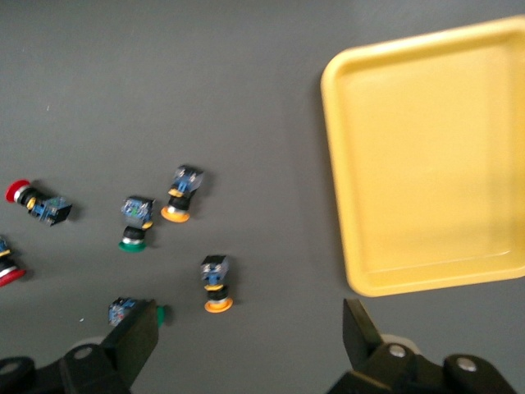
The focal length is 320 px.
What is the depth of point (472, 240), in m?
0.452
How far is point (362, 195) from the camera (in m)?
0.446
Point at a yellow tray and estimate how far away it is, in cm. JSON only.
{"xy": [435, 155], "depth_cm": 42.8}
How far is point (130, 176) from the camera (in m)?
0.466
